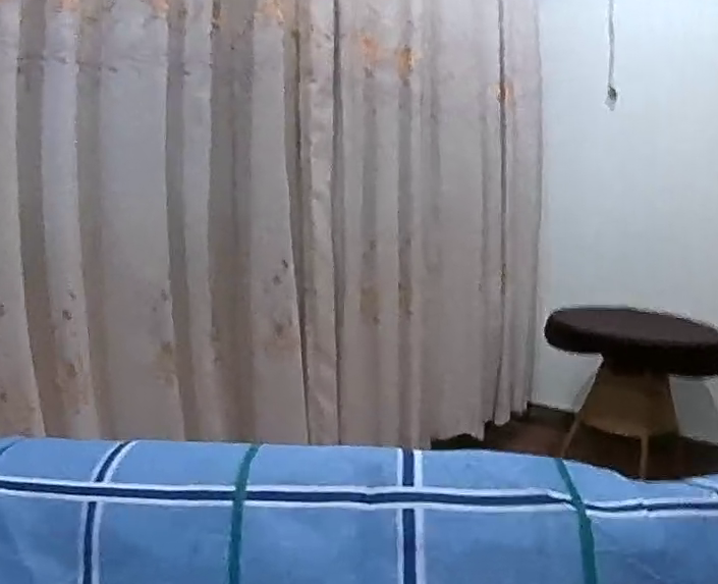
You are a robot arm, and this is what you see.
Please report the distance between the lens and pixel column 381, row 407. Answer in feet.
5.6
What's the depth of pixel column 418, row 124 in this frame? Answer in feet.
5.8
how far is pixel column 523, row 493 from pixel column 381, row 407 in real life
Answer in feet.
4.9
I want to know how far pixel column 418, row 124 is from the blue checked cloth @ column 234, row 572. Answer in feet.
5.5
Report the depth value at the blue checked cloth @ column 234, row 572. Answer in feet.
0.8
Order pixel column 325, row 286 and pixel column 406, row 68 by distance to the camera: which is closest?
pixel column 325, row 286
